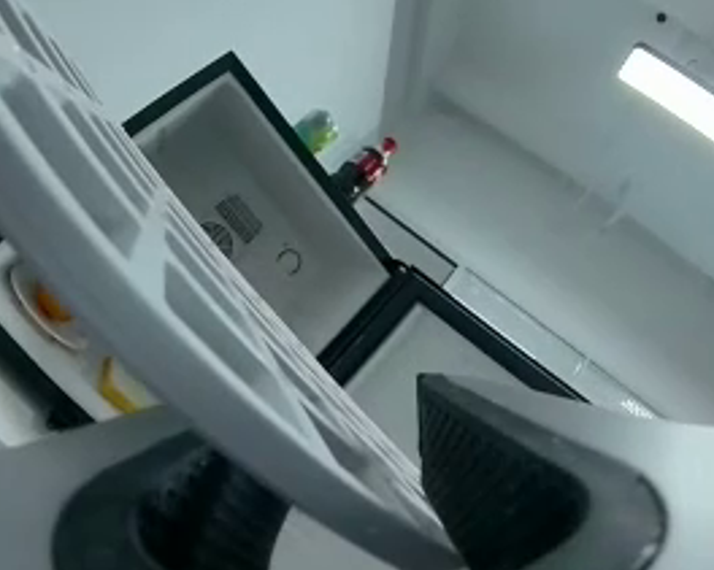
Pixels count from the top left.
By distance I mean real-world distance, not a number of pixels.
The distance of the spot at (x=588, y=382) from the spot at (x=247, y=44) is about 2.81m.
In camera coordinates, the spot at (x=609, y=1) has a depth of 1.59m.
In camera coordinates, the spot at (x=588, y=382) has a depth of 2.61m.
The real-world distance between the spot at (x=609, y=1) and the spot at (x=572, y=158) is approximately 1.18m.
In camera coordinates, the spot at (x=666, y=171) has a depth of 2.17m.
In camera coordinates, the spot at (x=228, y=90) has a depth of 0.48m.
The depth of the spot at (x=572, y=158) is 2.62m.
